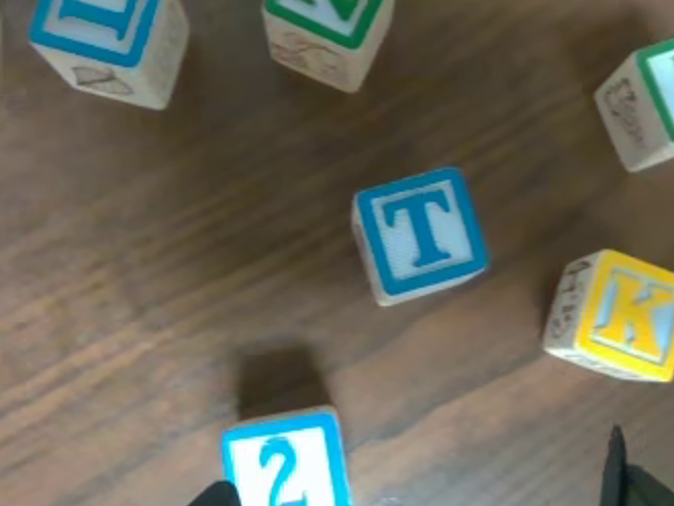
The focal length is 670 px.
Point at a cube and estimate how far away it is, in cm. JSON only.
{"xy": [626, 305], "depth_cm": 18.2}
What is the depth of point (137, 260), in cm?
19.8
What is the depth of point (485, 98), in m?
0.216
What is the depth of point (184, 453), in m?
0.194
